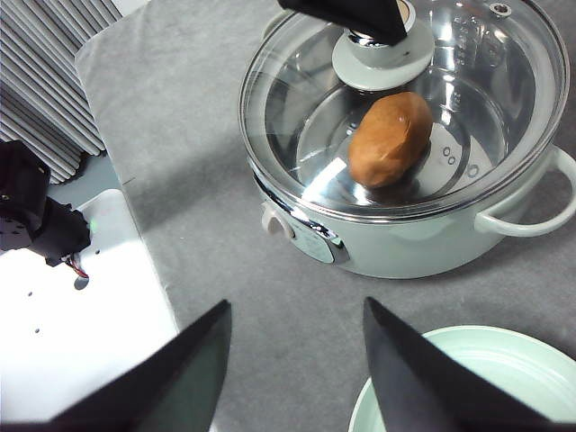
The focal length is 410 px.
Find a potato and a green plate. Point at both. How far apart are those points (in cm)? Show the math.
Potato: at (391, 139), depth ≈ 32.9 cm
Green plate: at (518, 364), depth ≈ 31.9 cm
Offset in the image plane ≈ 20.2 cm
Depth offset = 32.9 - 31.9 = 1.0 cm
Total distance = √(offset in the image plane² + depth offset²) = √(20.2² + 1.0²) = 20.2 cm
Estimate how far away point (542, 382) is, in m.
0.312
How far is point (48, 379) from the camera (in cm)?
42.8
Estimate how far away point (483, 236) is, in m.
0.299
